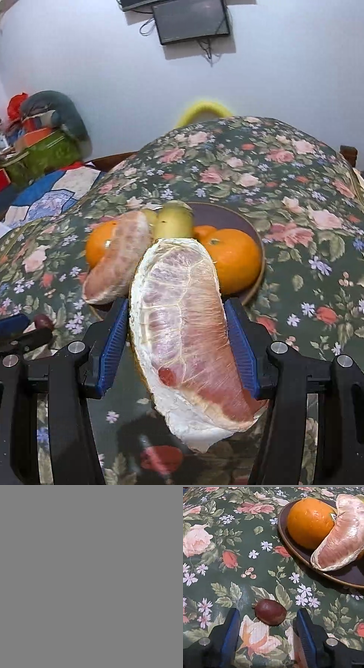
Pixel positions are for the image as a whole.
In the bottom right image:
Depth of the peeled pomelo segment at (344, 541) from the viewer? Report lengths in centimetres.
14.1 cm.

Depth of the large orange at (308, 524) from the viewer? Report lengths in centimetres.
15.5 cm.

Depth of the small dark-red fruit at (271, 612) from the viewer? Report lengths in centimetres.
12.3 cm.

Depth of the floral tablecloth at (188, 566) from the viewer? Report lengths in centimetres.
14.3 cm.

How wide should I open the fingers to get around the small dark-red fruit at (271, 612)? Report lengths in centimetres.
2.7 cm.

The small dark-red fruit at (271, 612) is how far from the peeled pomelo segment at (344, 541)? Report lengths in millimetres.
99 mm.

